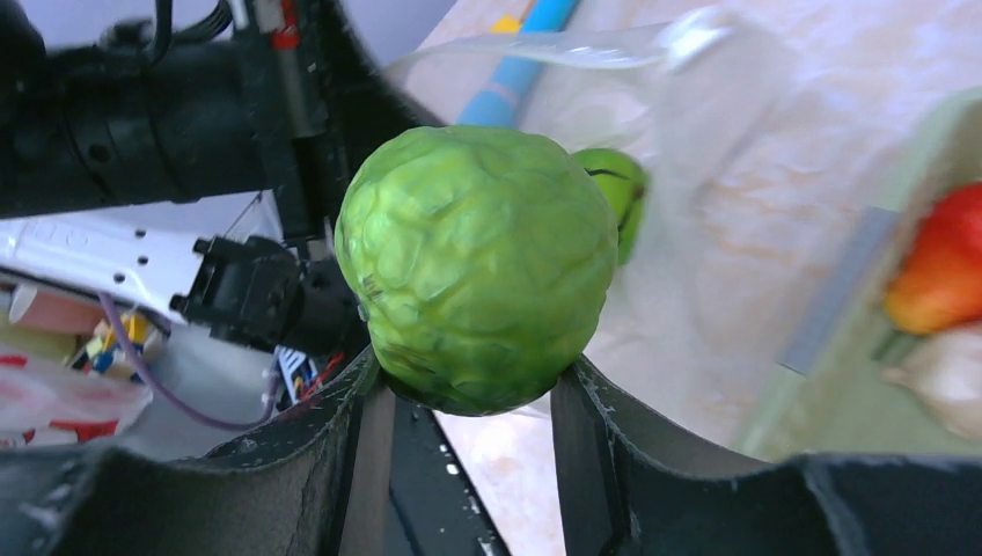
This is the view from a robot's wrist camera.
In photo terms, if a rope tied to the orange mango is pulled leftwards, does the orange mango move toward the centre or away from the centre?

toward the centre

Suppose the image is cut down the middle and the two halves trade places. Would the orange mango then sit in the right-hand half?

no

